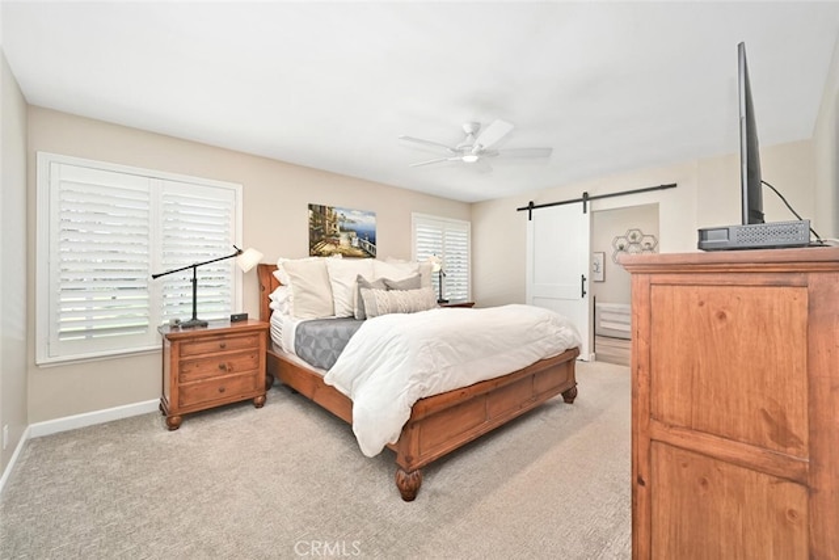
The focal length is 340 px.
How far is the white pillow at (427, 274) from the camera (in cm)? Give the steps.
Opposite edges: (425, 261), (428, 286)
Real span: about 32.1 cm
Span in the image = sqrt((428 - 425)^2 + (286 - 261)^2) = 25 px
Distance = focal length * real span / span in the image = 340 * 32.1 / 25 = 436.6 cm
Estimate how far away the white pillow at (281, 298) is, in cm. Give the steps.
Opposite edges: (283, 285), (283, 314)
Real span: about 29.6 cm
Span in the image = 314 - 285 = 29 px
Distance = focal length * real span / span in the image = 340 * 29.6 / 29 = 347.0 cm
